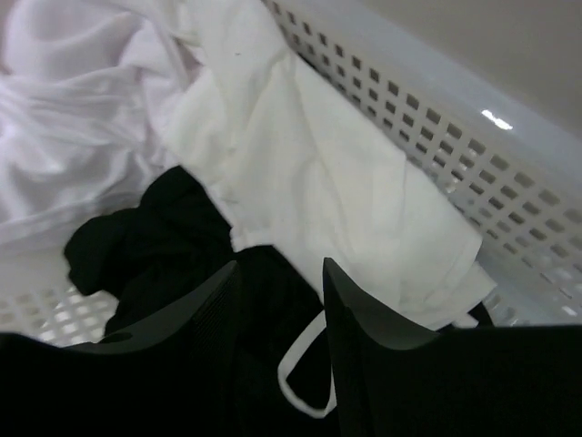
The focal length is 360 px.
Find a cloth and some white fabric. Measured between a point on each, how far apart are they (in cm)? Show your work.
Cloth: pixel (95, 81), depth ≈ 19.2 cm
White fabric: pixel (306, 179), depth ≈ 20.2 cm
Offset across the image ≈ 12.6 cm
Depth offset = 20.2 − 19.2 = 1.0 cm
Total distance = √(offset across the image² + depth offset²) = √(12.6² + 1.0²) = 12.6 cm
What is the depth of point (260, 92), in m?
0.201
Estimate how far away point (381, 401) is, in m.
0.056
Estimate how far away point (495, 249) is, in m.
0.197
